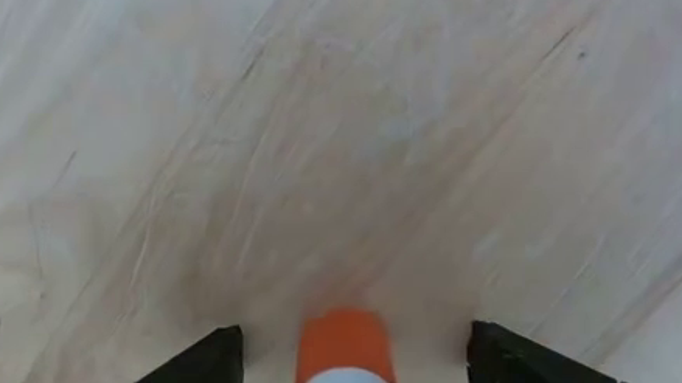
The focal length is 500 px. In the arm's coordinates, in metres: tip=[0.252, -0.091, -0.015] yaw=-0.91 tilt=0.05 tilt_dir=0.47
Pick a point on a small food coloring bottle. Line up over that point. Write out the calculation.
Small food coloring bottle: at (345, 358)
Spot straight below the gripper: (352, 336)
Offset right in the picture ≈ -0.003 m
Offset up in the picture ≈ 0.006 m (measured parallel to the ground, though from here the point appears below the landing spot)
Picture right, in the arm's axes = (cos(yaw), sin(yaw)) = (cos(-0.91), sin(-0.91)) = (0.614, -0.790)
Picture up, in the arm's axes = (-sin(yaw), cos(yaw)) = (0.790, 0.614)
Move = offset right × picture right + offset up × picture up = -0.003 × (0.614, -0.790) + 0.006 × (0.790, 0.614) = (0.003, 0.006) m
Goal = tip + move = (0.252, -0.091) + (0.003, 0.006) = (0.255, -0.085) m
Distance to move = √(0.003² + 0.006²) = 0.007 m
Lined up already (within 0.02 m)? 0.007 < 0.02, so yes
